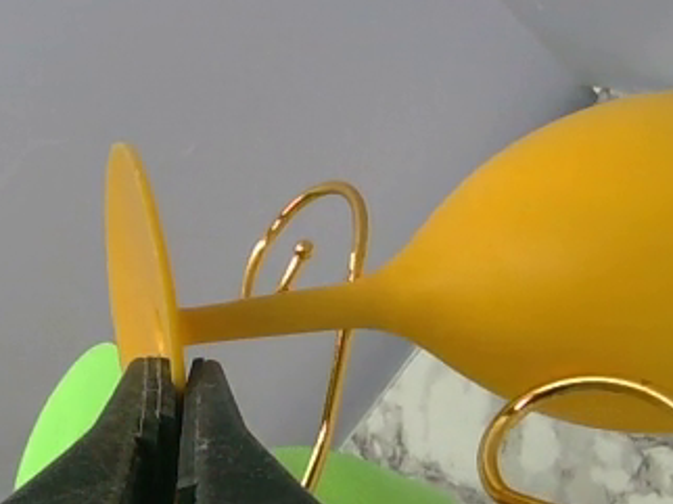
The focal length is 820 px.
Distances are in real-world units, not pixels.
The distance from the point at [651, 178] to the point at [247, 352] is fifty-seven centimetres.
Of the point at [607, 479] and the point at [247, 352], the one nearer the lens is the point at [607, 479].
The range from the camera to the point at [598, 473] is fifty-four centimetres.
In the real scene, the point at [15, 164] and the point at [1, 63] are separated by seven centimetres, point to point.
The point at [72, 205] lies at roughly sixty-two centimetres from the camera.
